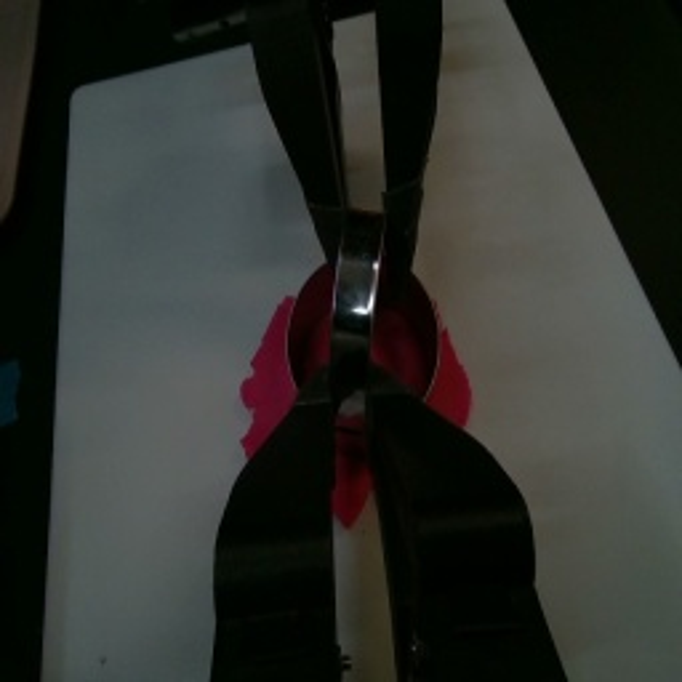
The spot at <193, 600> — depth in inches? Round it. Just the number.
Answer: 6
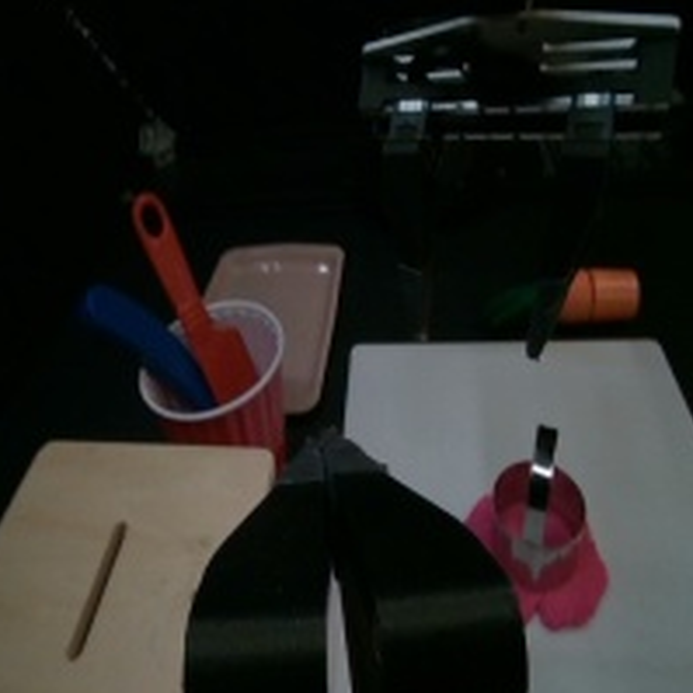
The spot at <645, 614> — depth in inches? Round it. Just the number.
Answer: 14
